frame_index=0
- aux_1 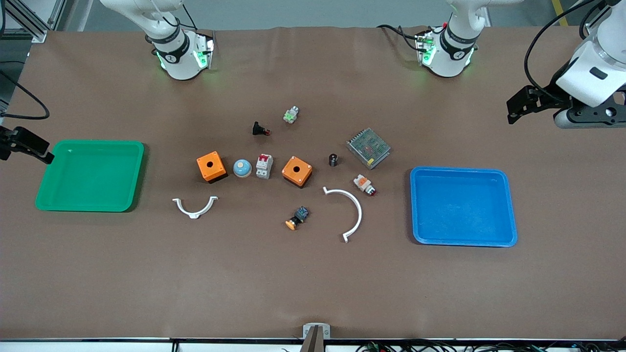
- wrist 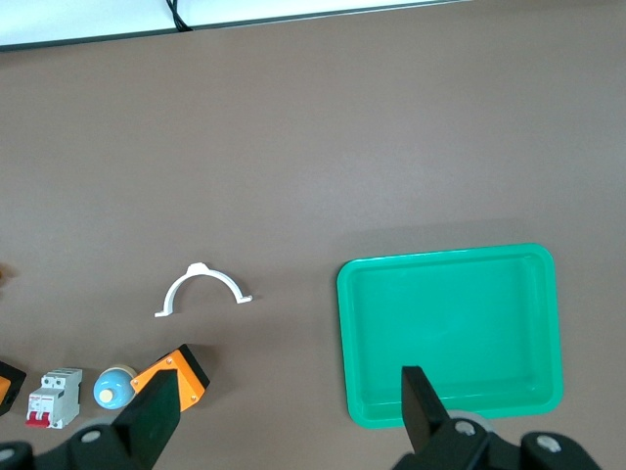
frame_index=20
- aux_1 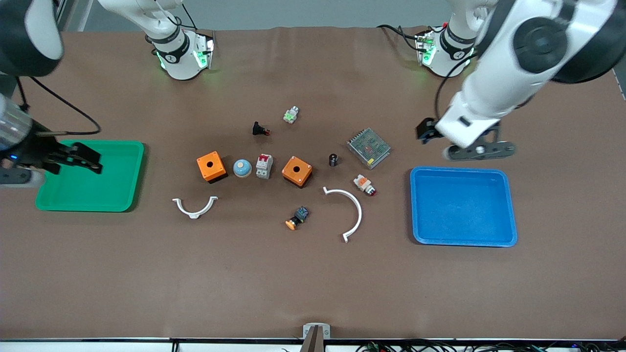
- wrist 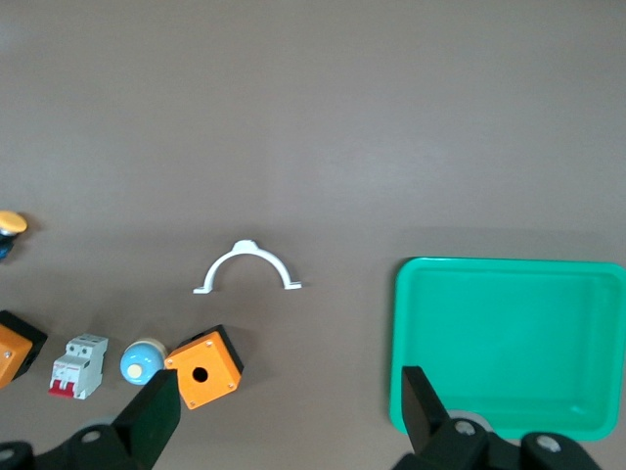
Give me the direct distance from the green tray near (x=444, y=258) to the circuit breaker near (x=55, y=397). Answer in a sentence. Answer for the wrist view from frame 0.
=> The green tray near (x=444, y=258) and the circuit breaker near (x=55, y=397) are 61.0 centimeters apart.
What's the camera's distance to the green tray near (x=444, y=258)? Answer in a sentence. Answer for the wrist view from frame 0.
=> The scene depth at the green tray near (x=444, y=258) is 58.0 centimeters.
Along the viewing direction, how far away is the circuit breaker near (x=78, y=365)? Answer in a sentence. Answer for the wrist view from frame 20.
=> From the lens, the circuit breaker near (x=78, y=365) is about 49.8 centimeters away.
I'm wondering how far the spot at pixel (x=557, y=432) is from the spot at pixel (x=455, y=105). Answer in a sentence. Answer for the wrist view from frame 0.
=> The Euclidean distance from the spot at pixel (x=455, y=105) to the spot at pixel (x=557, y=432) measures 54.8 centimeters.
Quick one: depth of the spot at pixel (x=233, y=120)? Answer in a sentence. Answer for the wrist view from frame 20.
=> The picture puts the spot at pixel (x=233, y=120) at a depth of 53.1 centimeters.
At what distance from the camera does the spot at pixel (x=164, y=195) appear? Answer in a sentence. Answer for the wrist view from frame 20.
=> The z-distance from the camera to the spot at pixel (x=164, y=195) is 54.0 centimeters.
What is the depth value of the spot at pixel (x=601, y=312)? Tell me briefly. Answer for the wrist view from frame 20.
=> The depth of the spot at pixel (x=601, y=312) is 55.0 centimeters.
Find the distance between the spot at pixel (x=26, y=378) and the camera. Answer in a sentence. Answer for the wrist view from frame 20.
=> Along the camera's viewing axis, the spot at pixel (x=26, y=378) is 56.6 centimeters out.
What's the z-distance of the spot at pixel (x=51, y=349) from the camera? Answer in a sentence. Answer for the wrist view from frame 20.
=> Judging by eye, the spot at pixel (x=51, y=349) is 56.2 centimeters from the camera.
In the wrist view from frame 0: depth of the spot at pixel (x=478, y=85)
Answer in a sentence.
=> The z-distance from the camera to the spot at pixel (x=478, y=85) is 59.0 centimeters.
